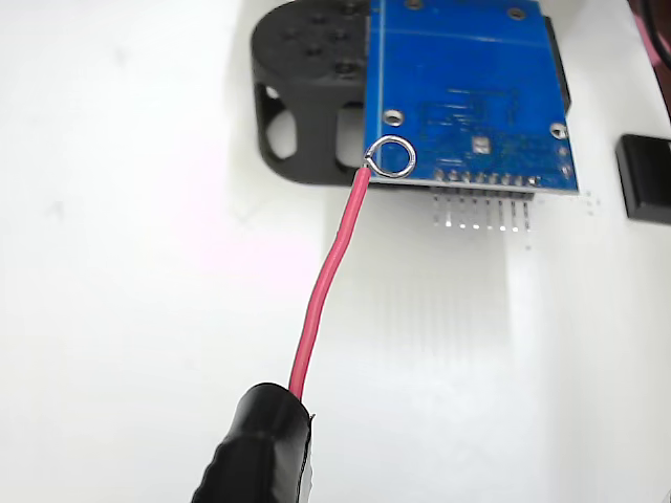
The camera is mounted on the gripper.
How far from the camera would you say the glossy blue circuit board is? Report lengths in centimeters. Return JSON. -> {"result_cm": 30.5}
Let me know the depth of pixel (598, 446). Report lengths in centimeters. Return JSON. -> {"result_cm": 30.1}
Guess how far pixel (555, 432) is from the lens. Report lengths in centimeters. Return JSON. -> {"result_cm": 30.6}
